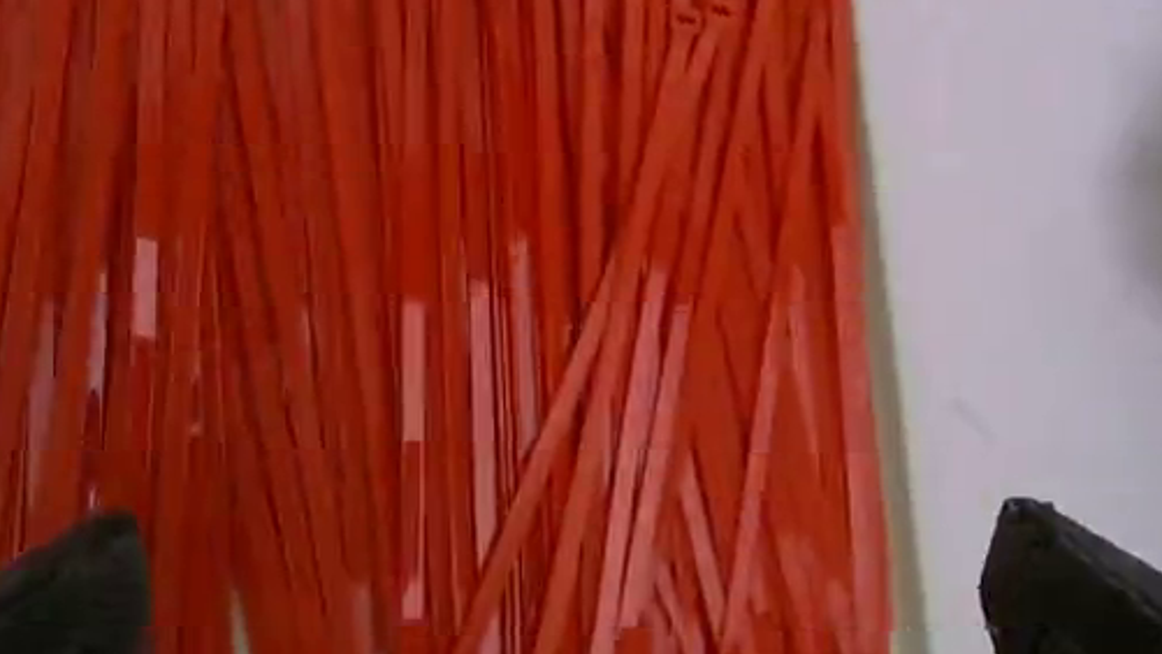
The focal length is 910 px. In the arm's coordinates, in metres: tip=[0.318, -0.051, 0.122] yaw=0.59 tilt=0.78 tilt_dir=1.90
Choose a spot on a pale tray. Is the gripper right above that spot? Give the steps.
Pale tray: at (880, 355)
Going straight down, the gripper lands at: (428, 522)
Offset right in the picture: about 0.138 m
Offset up in the picture: about 0.047 m
Picture right, in the arm's axes = (cos(yaw), sin(yaw)) = (cos(0.59), sin(0.59)) = (0.831, 0.556)
Picture up, in the arm's axes = (-sin(yaw), cos(yaw)) = (-0.556, 0.831)
Move = offset right * picture right + offset up * picture up = 0.138 * (0.831, 0.556) + 0.047 * (-0.556, 0.831) = (0.089, 0.116) m
New position = tip + move = (0.318, -0.051) + (0.089, 0.116) = (0.407, 0.065) m
Distance to move = sqrt(0.089^2 + 0.116^2) = 0.146 m
Lined up (within 0.02 m)? 0.146 >= 0.02, so no
